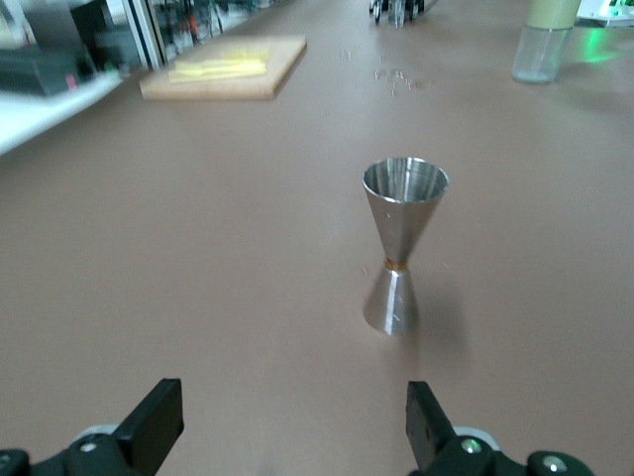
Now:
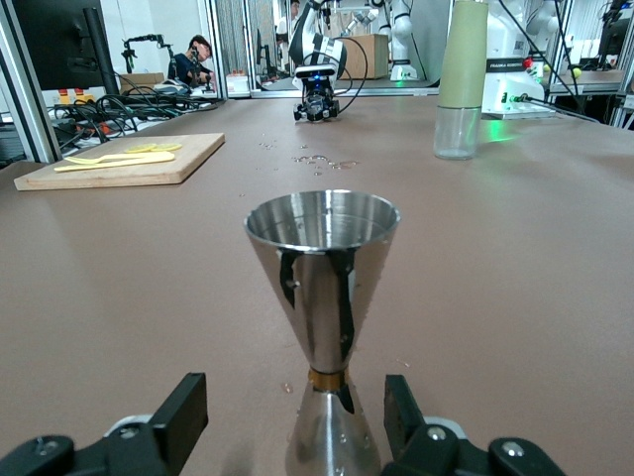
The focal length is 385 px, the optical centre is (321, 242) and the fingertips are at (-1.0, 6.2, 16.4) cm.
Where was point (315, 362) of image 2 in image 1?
[388, 254]
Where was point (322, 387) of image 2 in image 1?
[392, 268]
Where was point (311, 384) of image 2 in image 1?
[386, 265]
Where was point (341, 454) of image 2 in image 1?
[398, 307]
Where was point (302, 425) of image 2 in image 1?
[376, 290]
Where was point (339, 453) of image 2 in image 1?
[397, 306]
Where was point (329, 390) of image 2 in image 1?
[396, 271]
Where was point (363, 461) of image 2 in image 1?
[409, 313]
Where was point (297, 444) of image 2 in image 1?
[370, 301]
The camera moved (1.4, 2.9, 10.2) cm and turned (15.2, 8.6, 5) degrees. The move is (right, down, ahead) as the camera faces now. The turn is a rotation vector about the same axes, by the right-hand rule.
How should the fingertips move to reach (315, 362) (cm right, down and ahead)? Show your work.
Match in image 1: (388, 254)
Lens distortion: small, but there's too little parallax to triangulate reliably
Depth ≈ 13.6 cm
Right of the camera = (x - centre x) × depth / focal length = (315 - 321) × 13.6 / 385 = -0.2 cm
Down from the camera = (y - centre y) × depth / focal length = (362 - 242) × 13.6 / 385 = 4.2 cm
From the fingertips = (right, down, depth) - fingertips = (-0.2, 4.2, 13.6) - (-1.0, 6.2, 16.4) = (0.8, -2.0, -2.8) cm
Would closing now pinch that exact spot? no
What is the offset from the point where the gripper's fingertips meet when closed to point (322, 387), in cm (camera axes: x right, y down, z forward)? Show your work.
Match in image 1: (392, 268)
Lens distortion: small, but there's too little parallax to triangulate reliably
Depth ≈ 14.5 cm
Right of the camera = (x - centre x) × depth / focal length = (322 - 321) × 14.5 / 385 = 0.0 cm
Down from the camera = (y - centre y) × depth / focal length = (387 - 242) × 14.5 / 385 = 5.5 cm
From the fingertips = (right, down, depth) - fingertips = (0.0, 5.5, 14.5) - (-1.0, 6.2, 16.4) = (1.0, -0.7, -1.9) cm
Would closing now pinch that exact spot? yes
